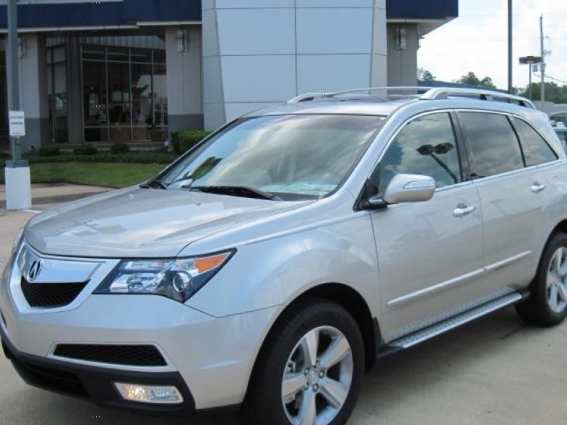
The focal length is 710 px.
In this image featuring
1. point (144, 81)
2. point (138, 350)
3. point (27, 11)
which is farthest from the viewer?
point (144, 81)

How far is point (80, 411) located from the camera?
14.0 feet

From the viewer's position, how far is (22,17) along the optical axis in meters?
24.0

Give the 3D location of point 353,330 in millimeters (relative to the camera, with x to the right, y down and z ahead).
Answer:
(383, 641, 3857)

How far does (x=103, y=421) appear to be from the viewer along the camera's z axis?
4135mm

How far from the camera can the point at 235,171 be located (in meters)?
4.64

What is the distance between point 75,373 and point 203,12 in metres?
18.2

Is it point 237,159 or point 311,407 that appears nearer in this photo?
point 311,407

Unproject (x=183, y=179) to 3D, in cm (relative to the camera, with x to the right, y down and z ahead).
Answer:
(-68, -23, 487)

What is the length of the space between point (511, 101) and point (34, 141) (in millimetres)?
22415

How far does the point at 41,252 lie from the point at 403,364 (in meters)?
2.63

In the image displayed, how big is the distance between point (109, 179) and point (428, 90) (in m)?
13.4

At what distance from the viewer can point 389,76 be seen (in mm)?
23388

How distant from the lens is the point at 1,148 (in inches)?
1219

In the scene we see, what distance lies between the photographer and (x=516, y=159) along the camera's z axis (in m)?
5.56

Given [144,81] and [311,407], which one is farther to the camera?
[144,81]

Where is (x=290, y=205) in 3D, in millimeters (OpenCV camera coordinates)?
(38, -35, 3871)

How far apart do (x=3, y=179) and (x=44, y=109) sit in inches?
318

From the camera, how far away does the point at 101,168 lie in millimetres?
19297

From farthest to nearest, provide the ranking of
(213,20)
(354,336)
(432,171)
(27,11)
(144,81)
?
1. (144,81)
2. (27,11)
3. (213,20)
4. (432,171)
5. (354,336)

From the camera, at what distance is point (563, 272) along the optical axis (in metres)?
5.93

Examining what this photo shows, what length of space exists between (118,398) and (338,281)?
4.07ft

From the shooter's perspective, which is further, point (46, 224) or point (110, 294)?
point (46, 224)
